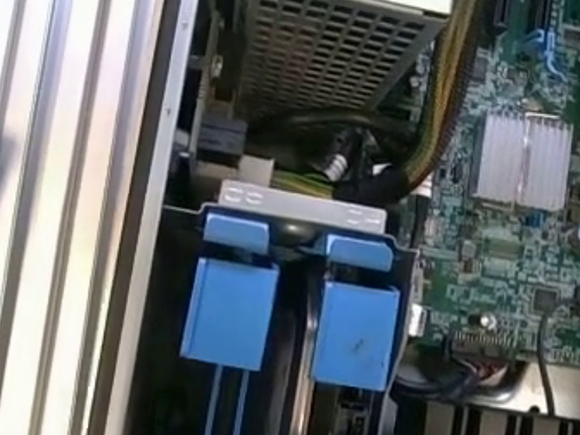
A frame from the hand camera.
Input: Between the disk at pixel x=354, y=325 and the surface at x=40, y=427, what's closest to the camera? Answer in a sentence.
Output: Between the disk at pixel x=354, y=325 and the surface at x=40, y=427, the lens is nearest to the disk at pixel x=354, y=325.
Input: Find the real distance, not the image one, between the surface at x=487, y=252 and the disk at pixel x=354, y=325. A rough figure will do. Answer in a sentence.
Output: Measured point to point, the surface at x=487, y=252 and the disk at pixel x=354, y=325 are 17 cm apart.
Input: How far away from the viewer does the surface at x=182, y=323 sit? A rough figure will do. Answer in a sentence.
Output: The surface at x=182, y=323 is at a depth of 18 cm.
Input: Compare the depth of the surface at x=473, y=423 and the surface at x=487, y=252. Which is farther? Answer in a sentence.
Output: Of the surface at x=473, y=423 and the surface at x=487, y=252, the one sitting further away is the surface at x=487, y=252.
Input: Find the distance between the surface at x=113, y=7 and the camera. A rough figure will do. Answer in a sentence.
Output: The distance between the lens and the surface at x=113, y=7 is 35 cm.
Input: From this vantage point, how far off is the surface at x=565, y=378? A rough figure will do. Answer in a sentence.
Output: Along the camera's viewing axis, the surface at x=565, y=378 is 34 cm out.
